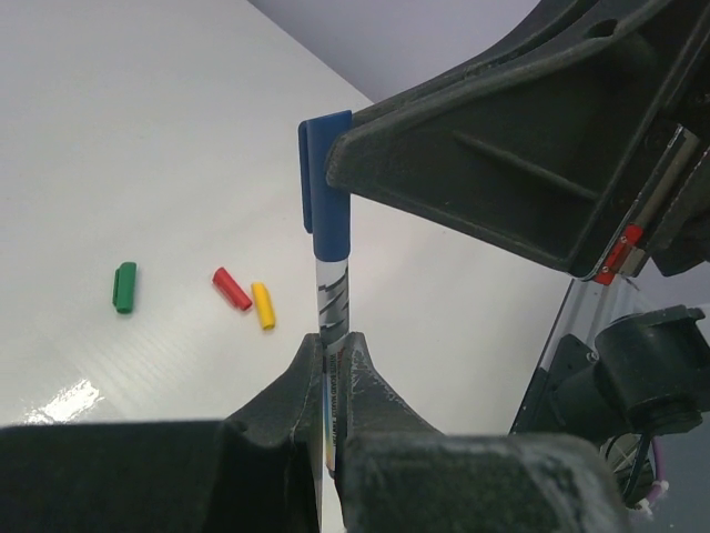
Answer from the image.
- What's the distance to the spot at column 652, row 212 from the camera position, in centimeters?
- 12.6cm.
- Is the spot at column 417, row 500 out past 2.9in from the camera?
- No.
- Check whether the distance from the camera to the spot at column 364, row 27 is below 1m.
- Yes.
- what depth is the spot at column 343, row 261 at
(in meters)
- 0.130m.
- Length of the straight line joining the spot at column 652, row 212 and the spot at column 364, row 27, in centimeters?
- 63.3cm.
